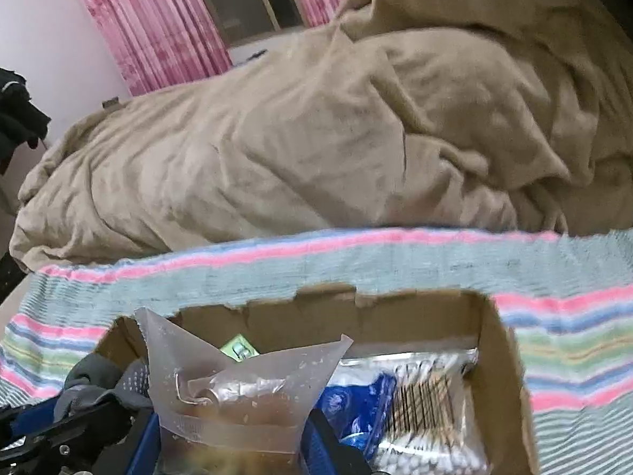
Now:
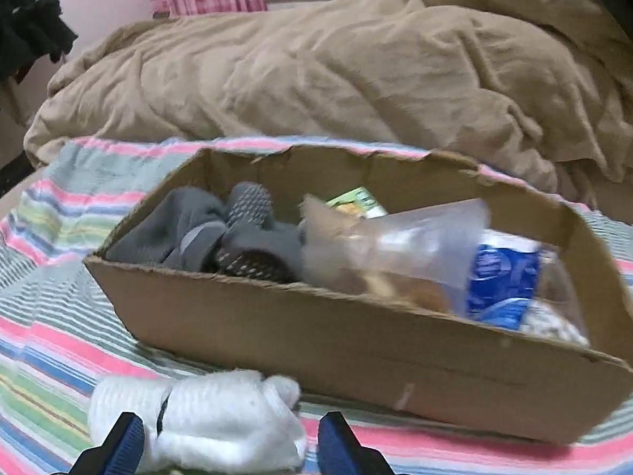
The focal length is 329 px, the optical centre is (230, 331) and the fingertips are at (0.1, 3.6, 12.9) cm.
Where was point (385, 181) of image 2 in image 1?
[265, 325]
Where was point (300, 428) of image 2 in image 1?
out of view
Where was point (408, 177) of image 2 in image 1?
[284, 317]
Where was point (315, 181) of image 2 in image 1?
[210, 334]
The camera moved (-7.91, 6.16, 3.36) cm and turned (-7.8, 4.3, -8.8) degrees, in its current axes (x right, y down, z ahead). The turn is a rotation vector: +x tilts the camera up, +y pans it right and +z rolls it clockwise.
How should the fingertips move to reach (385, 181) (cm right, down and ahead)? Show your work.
In image 1: (265, 325)
Lens distortion: too large to triangulate
Estimated depth ≈ 16.4 cm
Right of the camera ≈ 9.1 cm
Down from the camera ≈ -8.8 cm
From the fingertips = (right, down, depth) − fingertips = (9.1, -8.8, 16.4) − (0.1, 3.6, 12.9) = (9.0, -12.4, 3.5) cm
Would closing now pinch that exact spot? no
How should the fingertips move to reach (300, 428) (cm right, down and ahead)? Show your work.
In image 1: out of view, so can't triangulate
Estimated depth ≈ 12.4 cm
Right of the camera ≈ 2.8 cm
Down from the camera ≈ 3.9 cm
From the fingertips = (right, down, depth) − fingertips = (2.8, 3.9, 12.4) − (0.1, 3.6, 12.9) = (2.7, 0.3, -0.5) cm
Would closing now pinch that exact spot? maybe
